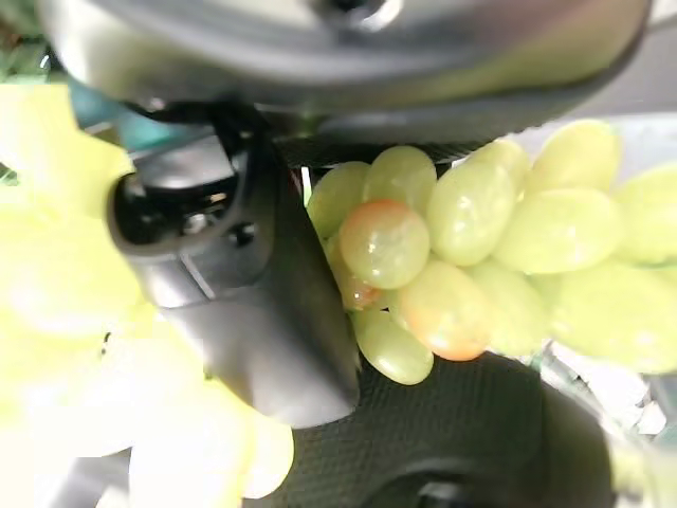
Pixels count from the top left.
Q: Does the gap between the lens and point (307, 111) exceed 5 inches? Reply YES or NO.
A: NO
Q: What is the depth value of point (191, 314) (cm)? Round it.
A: 6 centimeters
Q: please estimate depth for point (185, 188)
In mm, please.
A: 58 millimeters
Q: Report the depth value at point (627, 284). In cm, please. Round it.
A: 8 centimeters
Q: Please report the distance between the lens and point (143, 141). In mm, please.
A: 54 millimeters
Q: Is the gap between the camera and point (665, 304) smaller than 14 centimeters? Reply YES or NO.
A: YES
